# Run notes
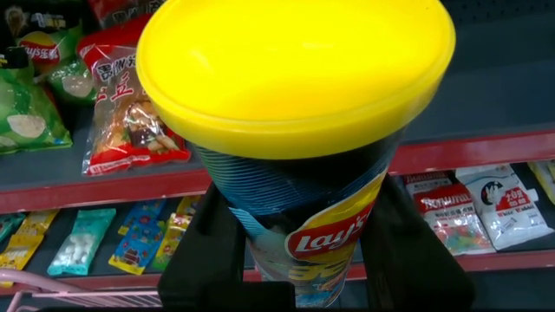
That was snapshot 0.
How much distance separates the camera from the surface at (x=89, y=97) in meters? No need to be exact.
Roughly 0.57 metres from the viewpoint.
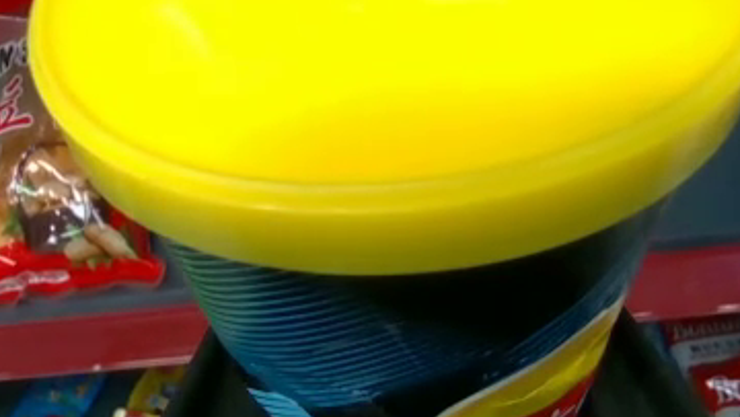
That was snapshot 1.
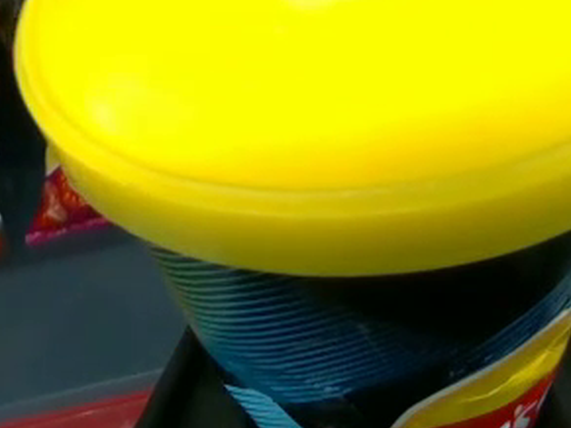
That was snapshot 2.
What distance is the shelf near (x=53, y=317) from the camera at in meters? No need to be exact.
Roughly 0.44 metres from the viewpoint.
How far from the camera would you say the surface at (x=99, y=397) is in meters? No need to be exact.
Looks like 0.38 metres.
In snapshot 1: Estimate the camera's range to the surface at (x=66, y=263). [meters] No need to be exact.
Maybe 0.42 metres.
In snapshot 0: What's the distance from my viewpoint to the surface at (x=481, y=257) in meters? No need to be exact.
0.65 metres from the camera.
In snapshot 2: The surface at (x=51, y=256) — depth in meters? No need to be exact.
The camera is 0.49 metres from the surface at (x=51, y=256).
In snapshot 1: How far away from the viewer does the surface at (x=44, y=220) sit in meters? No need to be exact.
Roughly 0.42 metres.
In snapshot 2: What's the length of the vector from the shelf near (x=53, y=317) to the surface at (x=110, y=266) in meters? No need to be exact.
I get 0.05 metres.
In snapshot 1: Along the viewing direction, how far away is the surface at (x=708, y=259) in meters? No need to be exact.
The depth is 0.36 metres.
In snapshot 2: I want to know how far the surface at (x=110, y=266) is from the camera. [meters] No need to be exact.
About 0.47 metres.
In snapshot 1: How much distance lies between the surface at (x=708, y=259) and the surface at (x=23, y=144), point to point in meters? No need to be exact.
Close to 0.42 metres.
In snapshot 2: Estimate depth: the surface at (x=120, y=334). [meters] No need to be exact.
Looks like 0.42 metres.
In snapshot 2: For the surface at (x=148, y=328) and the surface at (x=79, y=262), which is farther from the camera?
The surface at (x=79, y=262) is further.
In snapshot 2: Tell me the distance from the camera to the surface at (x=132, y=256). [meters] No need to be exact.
0.48 metres or so.
